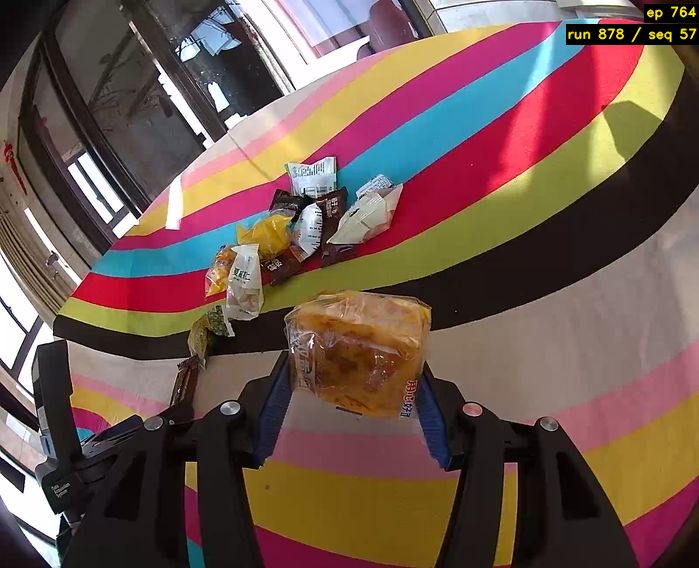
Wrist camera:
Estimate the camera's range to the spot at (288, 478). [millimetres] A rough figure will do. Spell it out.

one hundred twenty millimetres

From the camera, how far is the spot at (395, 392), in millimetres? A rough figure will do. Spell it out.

ninety-eight millimetres

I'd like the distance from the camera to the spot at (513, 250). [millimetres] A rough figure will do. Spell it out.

one hundred forty-one millimetres

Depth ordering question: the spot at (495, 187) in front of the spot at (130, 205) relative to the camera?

yes

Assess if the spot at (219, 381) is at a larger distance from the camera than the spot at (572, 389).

yes

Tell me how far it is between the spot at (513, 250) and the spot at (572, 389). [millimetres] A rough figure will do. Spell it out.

ninety millimetres

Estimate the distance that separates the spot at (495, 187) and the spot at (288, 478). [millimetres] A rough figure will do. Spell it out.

two hundred twenty-eight millimetres

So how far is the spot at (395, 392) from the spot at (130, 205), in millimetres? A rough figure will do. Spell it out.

one thousand one hundred fifty-six millimetres

